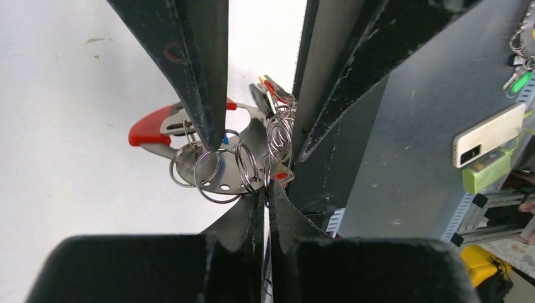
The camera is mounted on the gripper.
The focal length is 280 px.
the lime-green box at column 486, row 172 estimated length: 11.6cm
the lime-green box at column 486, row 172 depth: 57.8cm
